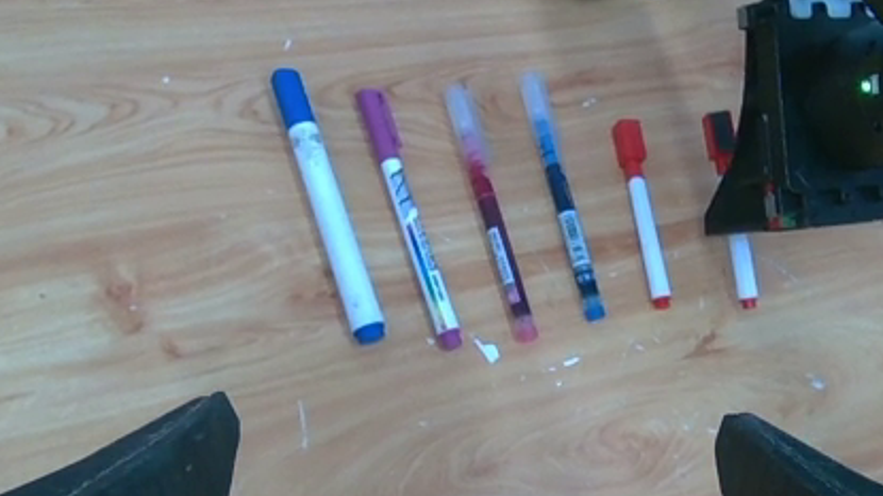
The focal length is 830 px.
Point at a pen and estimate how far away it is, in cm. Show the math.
Pixel: (375, 109)
Edges: (369, 89), (451, 349)
Apparent span = √((451 - 369)² + (349 - 89)²) = 273 px
Real span ≈ 14.0 cm
Depth = focal length · real span / apparent span = 830 · 14.0 / 273 = 42.6 cm
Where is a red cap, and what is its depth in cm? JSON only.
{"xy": [630, 152], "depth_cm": 44.5}
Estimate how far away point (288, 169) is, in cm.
40.8
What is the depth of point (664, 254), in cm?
44.2
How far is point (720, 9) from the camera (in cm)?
50.9
